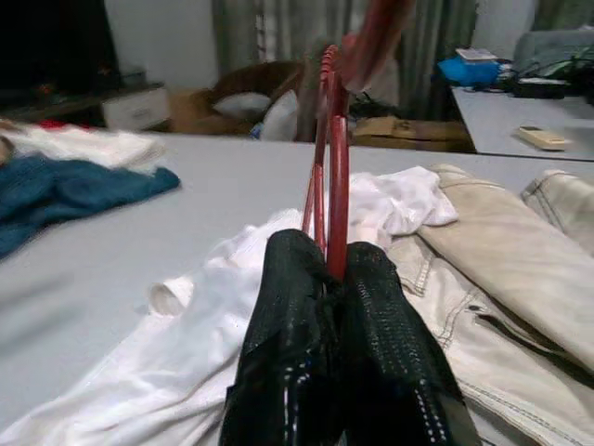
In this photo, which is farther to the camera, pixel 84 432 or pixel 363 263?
pixel 84 432

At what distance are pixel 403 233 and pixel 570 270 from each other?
5.76 inches

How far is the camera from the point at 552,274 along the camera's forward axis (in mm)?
312

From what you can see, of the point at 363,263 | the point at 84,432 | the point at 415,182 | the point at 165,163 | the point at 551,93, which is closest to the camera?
the point at 363,263

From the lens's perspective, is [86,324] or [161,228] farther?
[161,228]

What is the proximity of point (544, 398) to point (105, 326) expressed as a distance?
1.102ft

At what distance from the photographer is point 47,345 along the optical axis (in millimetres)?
316

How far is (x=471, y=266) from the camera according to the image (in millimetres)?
335

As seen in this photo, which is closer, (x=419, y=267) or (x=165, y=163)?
(x=419, y=267)

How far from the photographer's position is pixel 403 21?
0.196ft

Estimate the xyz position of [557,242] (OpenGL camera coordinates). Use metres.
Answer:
(0.245, -0.020, -0.355)

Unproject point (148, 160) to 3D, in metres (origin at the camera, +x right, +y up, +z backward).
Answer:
(-0.290, 0.116, -0.727)

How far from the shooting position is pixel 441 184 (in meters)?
0.47

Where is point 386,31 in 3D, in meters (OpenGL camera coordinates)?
(0.014, 0.031, -0.061)

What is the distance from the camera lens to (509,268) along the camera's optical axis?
12.75 inches

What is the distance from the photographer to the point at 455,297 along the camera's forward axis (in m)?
0.32

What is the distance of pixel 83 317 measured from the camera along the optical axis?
1.129 feet

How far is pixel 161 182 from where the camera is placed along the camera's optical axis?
1.888 ft

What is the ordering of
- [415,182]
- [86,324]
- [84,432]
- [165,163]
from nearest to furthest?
[84,432]
[86,324]
[415,182]
[165,163]

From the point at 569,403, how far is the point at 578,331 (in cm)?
5.9

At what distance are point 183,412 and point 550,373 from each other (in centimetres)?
23.4

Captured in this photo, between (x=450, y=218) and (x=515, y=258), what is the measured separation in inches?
3.34

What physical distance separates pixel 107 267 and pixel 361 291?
410 mm
